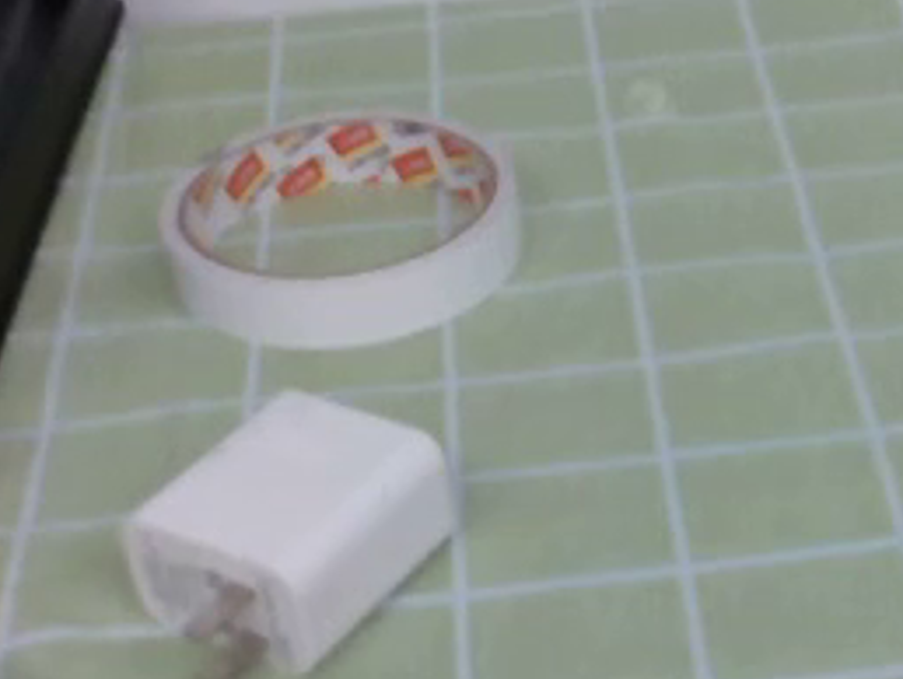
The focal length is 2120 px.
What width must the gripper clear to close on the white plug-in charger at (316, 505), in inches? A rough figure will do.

Approx. 2in.

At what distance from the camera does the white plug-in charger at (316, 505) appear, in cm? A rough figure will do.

Approx. 40cm.

